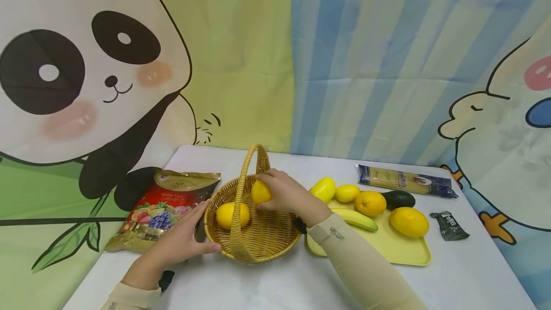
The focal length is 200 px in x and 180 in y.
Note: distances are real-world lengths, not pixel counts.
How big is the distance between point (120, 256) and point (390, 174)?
799mm

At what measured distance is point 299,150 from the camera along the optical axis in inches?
29.09

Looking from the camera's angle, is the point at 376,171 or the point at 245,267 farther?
the point at 376,171

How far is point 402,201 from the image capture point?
1.836ft

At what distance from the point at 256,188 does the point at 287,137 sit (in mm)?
275

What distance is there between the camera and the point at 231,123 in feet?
2.277

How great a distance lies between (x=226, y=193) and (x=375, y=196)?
41.9 cm

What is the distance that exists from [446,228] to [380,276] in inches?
14.67

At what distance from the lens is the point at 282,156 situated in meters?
0.790

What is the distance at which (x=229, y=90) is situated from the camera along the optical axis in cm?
59.6

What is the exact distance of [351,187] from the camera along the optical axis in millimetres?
598

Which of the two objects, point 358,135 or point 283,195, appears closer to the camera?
point 283,195

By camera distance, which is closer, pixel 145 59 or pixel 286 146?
pixel 145 59

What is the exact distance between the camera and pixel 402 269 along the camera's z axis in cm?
48.0

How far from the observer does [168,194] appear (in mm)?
581

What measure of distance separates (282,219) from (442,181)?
1.757 ft

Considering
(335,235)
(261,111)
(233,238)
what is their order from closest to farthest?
(233,238) < (335,235) < (261,111)

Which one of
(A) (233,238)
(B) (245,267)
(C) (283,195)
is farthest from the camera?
(B) (245,267)

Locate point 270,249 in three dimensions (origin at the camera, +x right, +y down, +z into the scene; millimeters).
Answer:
(-12, 261, 506)

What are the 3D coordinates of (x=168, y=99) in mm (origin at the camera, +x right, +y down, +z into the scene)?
(-330, -189, 627)

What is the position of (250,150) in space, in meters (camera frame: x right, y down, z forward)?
(-0.047, -0.009, 0.373)

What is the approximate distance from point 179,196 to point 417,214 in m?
0.637

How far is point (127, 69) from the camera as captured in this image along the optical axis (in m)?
0.494
